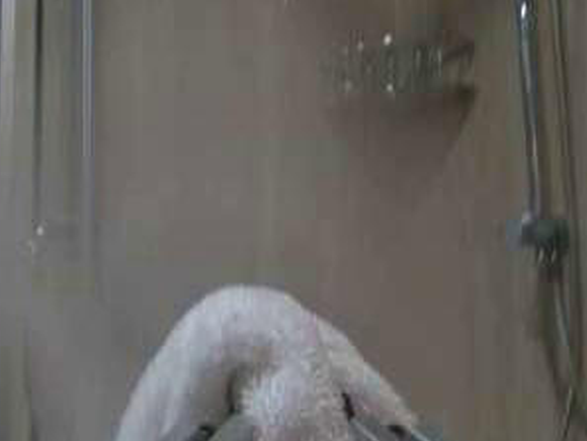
Prompt: Where along the depth axis is the surface at x=170, y=240, counting from the camera?
A) 7 ft
B) 4 ft
C) 2 ft
Response: B)

Prompt: Where along the depth axis is the surface at x=250, y=182, counting from the camera?
A) 2 ft
B) 4 ft
Response: B)

Prompt: Where along the depth axis is the surface at x=137, y=117, counting from the camera?
A) 6 ft
B) 8 ft
C) 4 ft
D) 3 ft
Response: C)

Prompt: Where along the depth axis is the surface at x=206, y=103, counting from the camera (feet)?
Response: 4 ft

Prompt: Where along the depth axis is the surface at x=358, y=143, counting from the camera?
A) 3 ft
B) 5 ft
C) 6 ft
Response: B)

Prompt: Where along the depth axis is the surface at x=439, y=38, counting from the camera?
A) 4 ft
B) 6 ft
Response: A)

Prompt: The surface at x=501, y=137 is how far from the camera?
A) 2 ft
B) 4 ft
C) 7 ft
Response: B)

